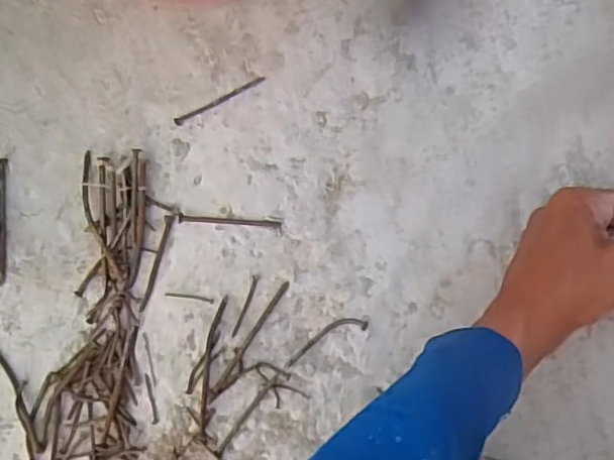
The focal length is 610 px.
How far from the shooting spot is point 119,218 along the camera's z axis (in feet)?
1.494

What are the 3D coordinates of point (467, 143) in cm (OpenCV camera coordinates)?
(11.5, -6.2, 44.1)

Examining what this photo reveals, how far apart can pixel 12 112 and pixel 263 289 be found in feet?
0.771

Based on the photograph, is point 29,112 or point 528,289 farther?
point 29,112

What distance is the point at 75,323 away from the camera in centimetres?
46.4

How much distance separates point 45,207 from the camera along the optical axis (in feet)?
1.527

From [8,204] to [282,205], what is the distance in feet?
0.684

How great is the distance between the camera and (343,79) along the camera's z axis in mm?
451

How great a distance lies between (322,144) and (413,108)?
71 mm

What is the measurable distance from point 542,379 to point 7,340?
0.396m

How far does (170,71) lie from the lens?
1.508 feet

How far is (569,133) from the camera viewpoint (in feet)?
1.421

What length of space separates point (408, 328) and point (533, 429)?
11.2cm

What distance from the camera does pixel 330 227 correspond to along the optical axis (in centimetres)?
44.8

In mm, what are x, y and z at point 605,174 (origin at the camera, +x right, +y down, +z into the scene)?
(210, -39, 432)

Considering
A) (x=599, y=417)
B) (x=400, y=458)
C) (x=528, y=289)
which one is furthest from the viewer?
(x=599, y=417)

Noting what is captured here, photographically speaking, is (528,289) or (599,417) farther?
(599,417)

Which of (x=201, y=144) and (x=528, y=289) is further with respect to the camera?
(x=201, y=144)

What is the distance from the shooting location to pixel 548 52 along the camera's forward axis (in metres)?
0.438

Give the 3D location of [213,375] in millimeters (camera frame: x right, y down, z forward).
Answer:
(-68, 106, 445)

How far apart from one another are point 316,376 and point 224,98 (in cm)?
21.5

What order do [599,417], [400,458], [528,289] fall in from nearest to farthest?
[400,458] → [528,289] → [599,417]

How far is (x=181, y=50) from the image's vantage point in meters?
0.460
